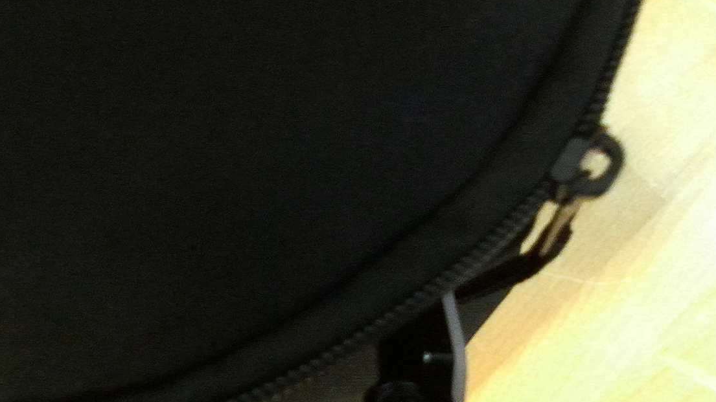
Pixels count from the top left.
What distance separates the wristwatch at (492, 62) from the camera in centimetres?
The camera can't see the wristwatch from here.
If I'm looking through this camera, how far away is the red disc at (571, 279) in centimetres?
I can't find the red disc in this picture.
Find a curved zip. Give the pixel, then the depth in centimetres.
(361, 337), 10.6 cm
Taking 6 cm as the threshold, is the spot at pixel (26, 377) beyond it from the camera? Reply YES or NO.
YES
